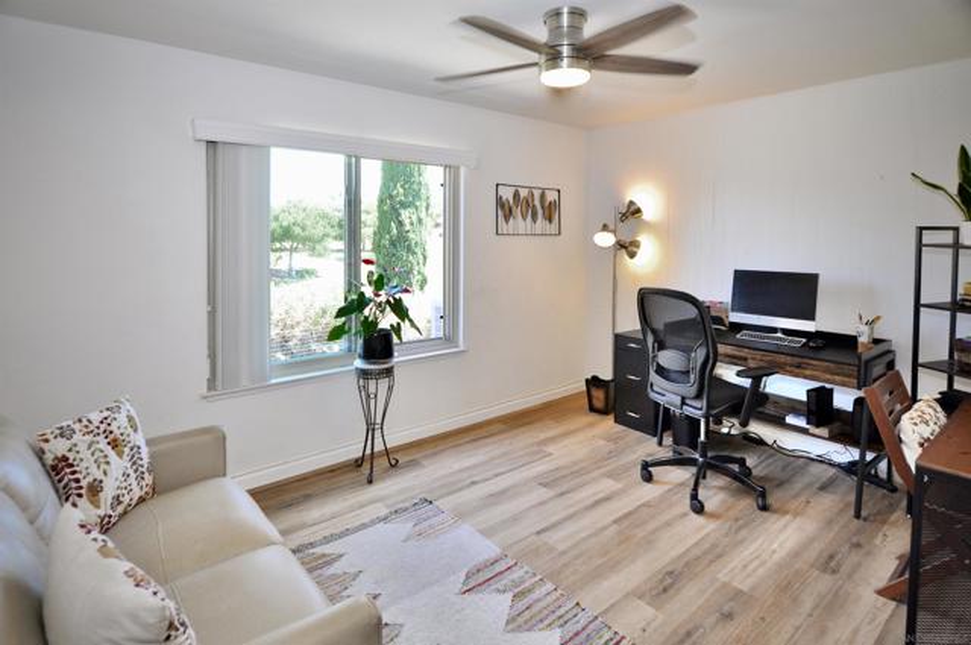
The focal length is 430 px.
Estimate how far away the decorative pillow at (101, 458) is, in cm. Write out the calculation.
Opposite edges: (63, 421), (109, 530)
True size: about 44.6 cm
Apparent size = sqrt((109 - 63)^2 + (530 - 421)^2) = 118 px
Distance from the camera = focal length * true size / apparent size = 430 * 44.6 / 118 = 162.5 cm
